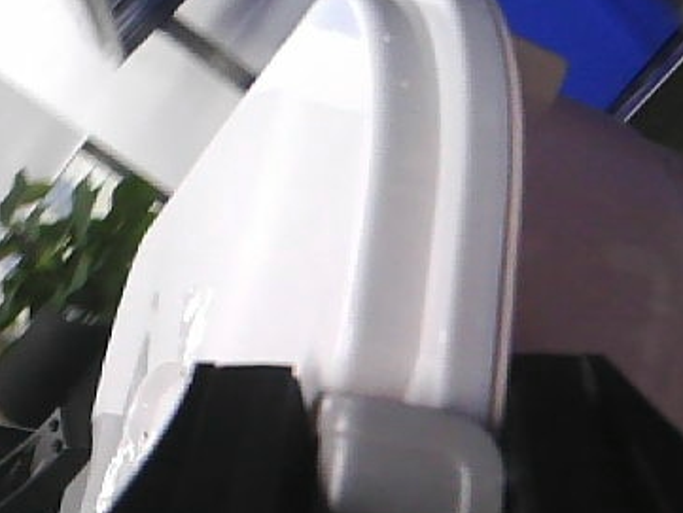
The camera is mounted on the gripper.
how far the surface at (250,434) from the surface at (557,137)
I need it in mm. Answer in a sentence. The actual distance between the surface at (250,434) and the surface at (557,137) is close to 77 millimeters.
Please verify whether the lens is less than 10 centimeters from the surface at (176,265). Nope.
